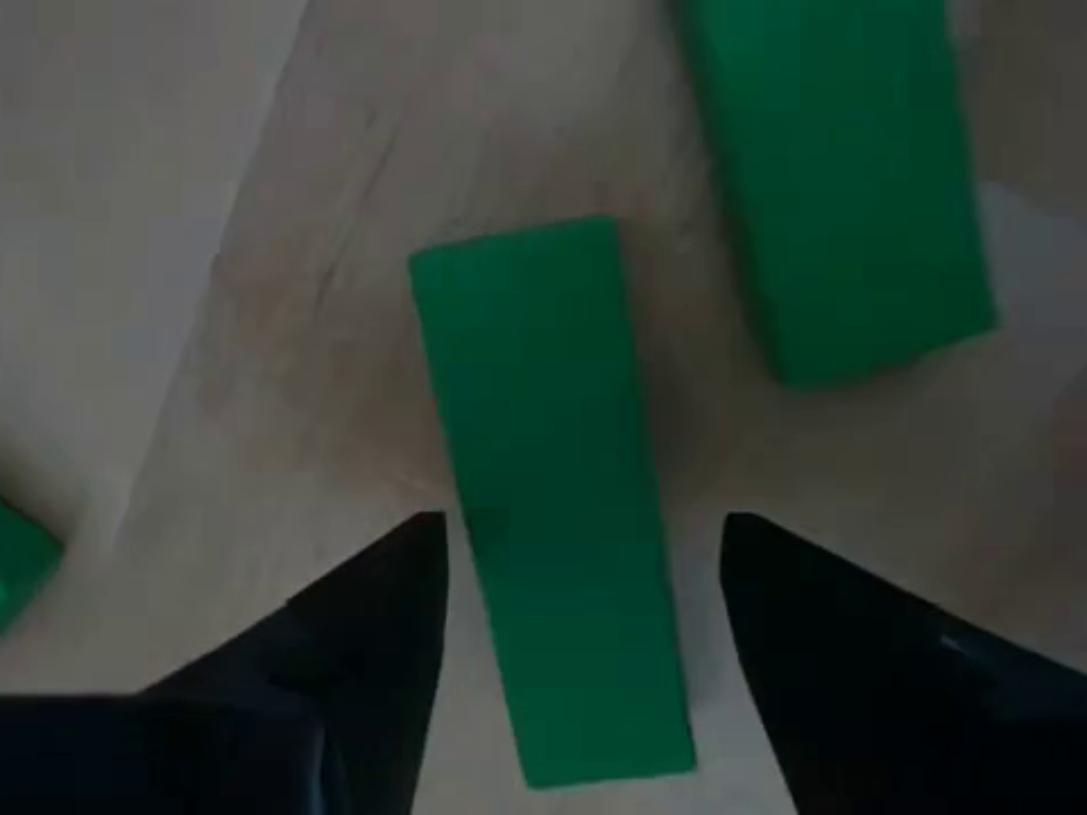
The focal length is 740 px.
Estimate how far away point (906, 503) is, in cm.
12.2
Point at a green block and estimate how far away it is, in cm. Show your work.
Location: (517, 293)
Opposite edges: (468, 521), (656, 491)
Apparent size = sqrt((656 - 468)**2 + (521 - 491)**2) = 190 px
True size ~ 2.8 cm
Depth = focal length * true size / apparent size = 740 * 2.8 / 190 = 10.9 cm
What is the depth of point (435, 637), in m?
0.104
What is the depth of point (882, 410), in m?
0.119
